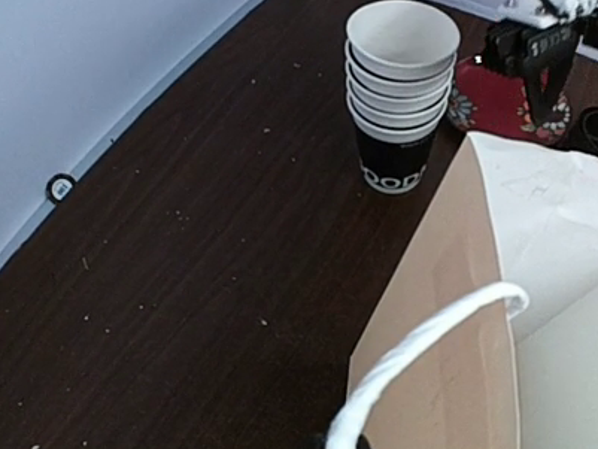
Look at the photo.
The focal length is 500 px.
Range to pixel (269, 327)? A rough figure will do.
0.44 metres
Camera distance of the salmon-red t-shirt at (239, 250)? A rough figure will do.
not in this picture
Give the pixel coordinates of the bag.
(585, 346)
